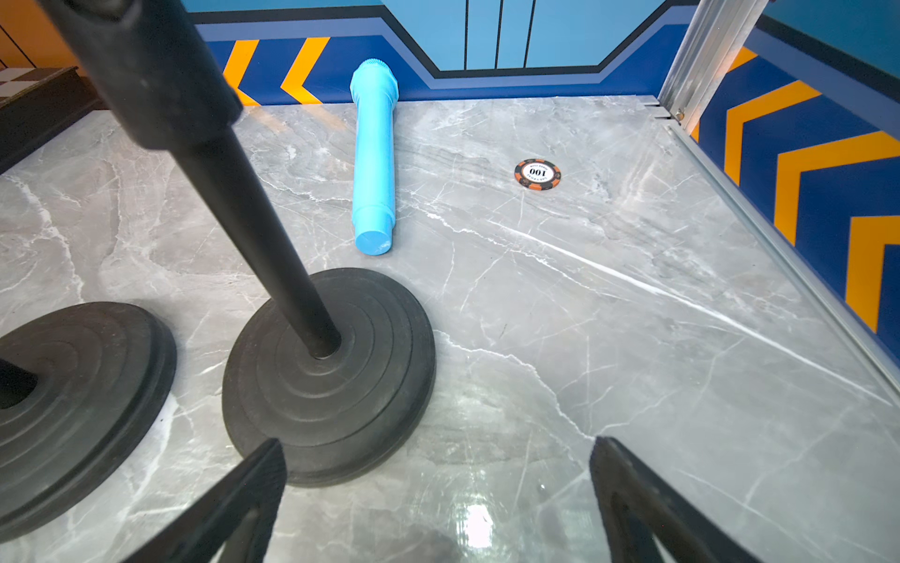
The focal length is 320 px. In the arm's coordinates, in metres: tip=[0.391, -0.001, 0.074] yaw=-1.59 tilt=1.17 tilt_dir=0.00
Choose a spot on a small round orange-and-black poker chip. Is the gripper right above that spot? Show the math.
Small round orange-and-black poker chip: at (537, 174)
Spot straight below the gripper: (445, 492)
Gap right in the picture ≈ 0.083 m
Gap up in the picture ≈ 0.227 m
Picture right, in the arm's axes = (cos(yaw), sin(yaw)) = (cos(-1.59), sin(-1.59)) = (-0.019, -1.000)
Picture up, in the arm's axes = (-sin(yaw), cos(yaw)) = (1.000, -0.019)
Move = gap right * picture right + gap up * picture up = 0.083 * (-0.019, -1.000) + 0.227 * (1.000, -0.019) = (0.225, -0.087) m
Goal = tip + move = (0.391, -0.001) + (0.225, -0.087) = (0.616, -0.088) m
Length of the move = sqrt(0.225^2 + (-0.087)^2) = 0.241 m
Lined up (within 0.02 m)? 0.241 >= 0.02, so no
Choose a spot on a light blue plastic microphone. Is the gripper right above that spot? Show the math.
Light blue plastic microphone: at (374, 161)
Spot straight below the gripper: (445, 492)
Gap right in the picture ≈ -0.055 m
Gap up in the picture ≈ 0.198 m
Picture right, in the arm's axes = (cos(yaw), sin(yaw)) = (cos(-1.59), sin(-1.59)) = (-0.019, -1.000)
Picture up, in the arm's axes = (-sin(yaw), cos(yaw)) = (1.000, -0.019)
Move = gap right * picture right + gap up * picture up = -0.055 * (-0.019, -1.000) + 0.198 * (1.000, -0.019) = (0.199, 0.051) m
Goal = tip + move = (0.391, -0.001) + (0.199, 0.051) = (0.590, 0.050) m
Length of the move = sqrt(0.199^2 + 0.051^2) = 0.205 m
Lined up (within 0.02 m)? 0.205 >= 0.02, so no
